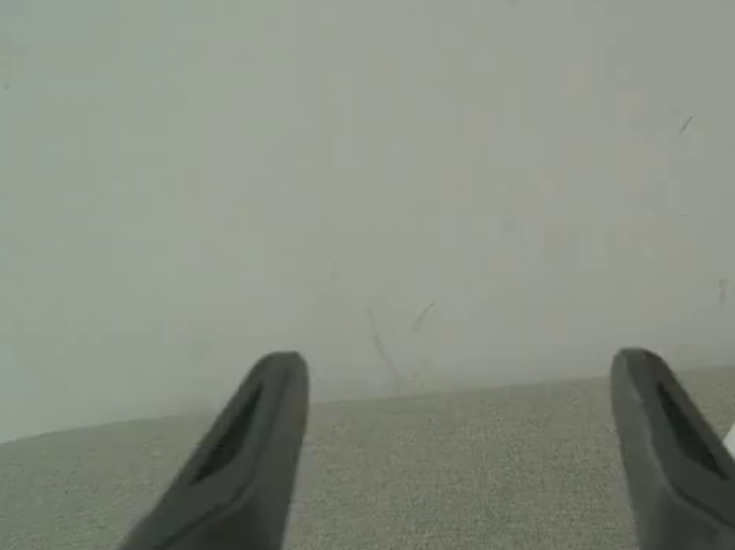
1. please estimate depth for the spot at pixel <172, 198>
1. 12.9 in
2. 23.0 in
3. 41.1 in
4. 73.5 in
2.
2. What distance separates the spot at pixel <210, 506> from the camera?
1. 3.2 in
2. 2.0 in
1.
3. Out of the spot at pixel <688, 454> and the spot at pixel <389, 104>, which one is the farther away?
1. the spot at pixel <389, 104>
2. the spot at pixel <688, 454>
1.
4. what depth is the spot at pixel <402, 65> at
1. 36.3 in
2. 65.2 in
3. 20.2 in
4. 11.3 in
3.
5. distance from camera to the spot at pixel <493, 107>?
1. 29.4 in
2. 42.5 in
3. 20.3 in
3.
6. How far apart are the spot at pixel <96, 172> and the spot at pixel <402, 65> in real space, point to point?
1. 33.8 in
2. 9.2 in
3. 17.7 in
2.
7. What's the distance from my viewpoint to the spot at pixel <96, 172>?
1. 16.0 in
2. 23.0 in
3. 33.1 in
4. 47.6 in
2.
